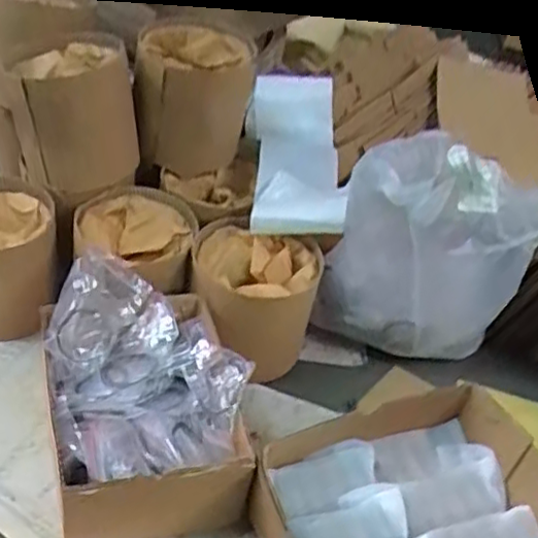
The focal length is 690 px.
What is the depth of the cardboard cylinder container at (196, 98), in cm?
72.9
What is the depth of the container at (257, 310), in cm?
65.9
